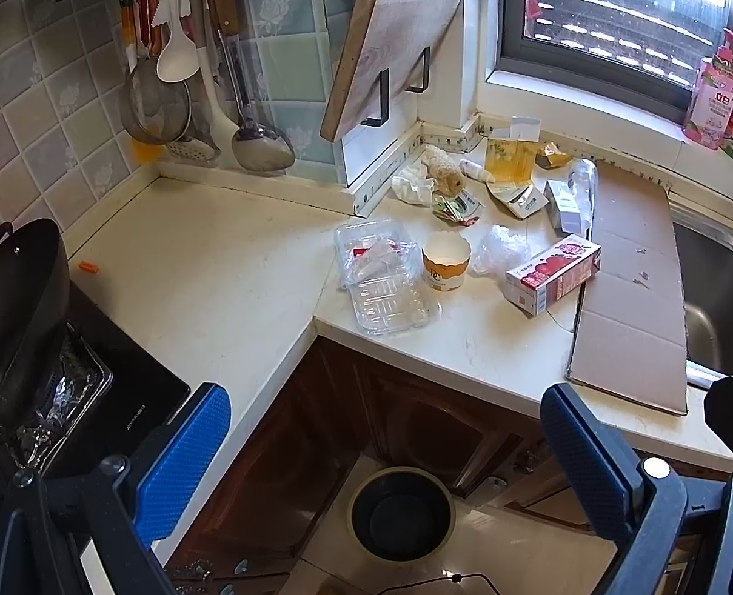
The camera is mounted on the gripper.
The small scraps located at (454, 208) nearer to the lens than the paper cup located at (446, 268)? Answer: nope
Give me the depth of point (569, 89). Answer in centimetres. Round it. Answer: 61 cm
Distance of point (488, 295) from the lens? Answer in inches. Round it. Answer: 17 in
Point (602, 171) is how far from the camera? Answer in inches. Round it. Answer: 23 in
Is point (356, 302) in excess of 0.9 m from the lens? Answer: nope
